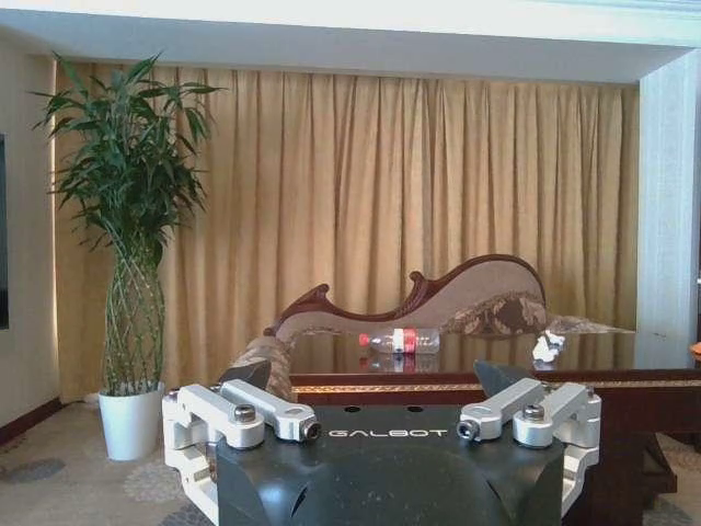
Estimate how far from the lens the bottle located at (x=399, y=341) is.
[1] 203 centimeters [2] 112 centimeters
[2]

Report the depth value at point (x=113, y=412).
[1] 148 centimeters [2] 223 centimeters [3] 98 centimeters [4] 335 centimeters
[2]

Measure the straight-line distance from point (x=675, y=279) to the bottle located at (x=399, y=341).
[1] 334 centimeters [2] 232 centimeters
[2]

Roughly how far is point (x=199, y=321) from point (x=341, y=156) in the actual scene?
[1] 153 centimeters [2] 77 centimeters [3] 38 centimeters
[1]

What's the spatial distance between point (x=111, y=103) and point (x=33, y=279)?
[1] 66 centimeters [2] 486 centimeters [3] 250 centimeters [4] 129 centimeters
[4]

Tell me which of point (x=341, y=156) and point (x=111, y=103) is more distant from the lens.
[1] point (x=341, y=156) [2] point (x=111, y=103)
[1]

